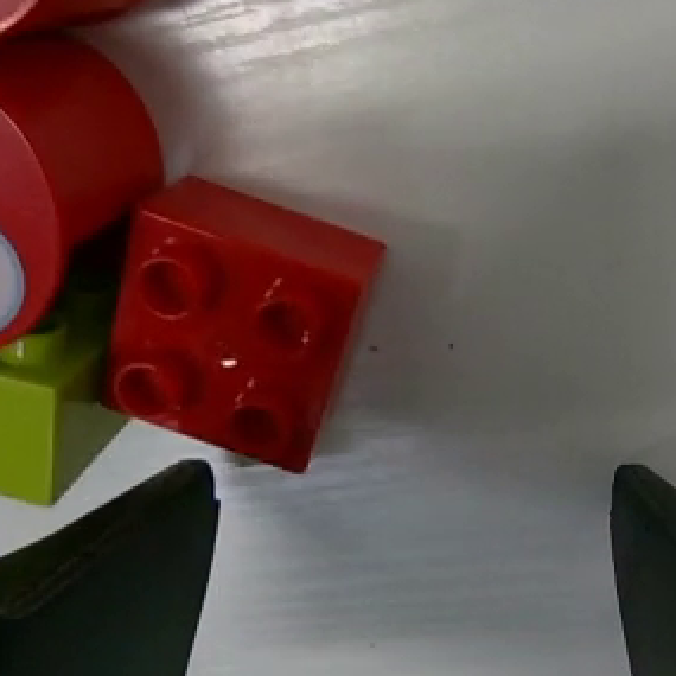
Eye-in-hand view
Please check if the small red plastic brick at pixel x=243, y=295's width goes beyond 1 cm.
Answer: Yes
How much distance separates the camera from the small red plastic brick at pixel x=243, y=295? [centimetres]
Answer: 12.2 cm
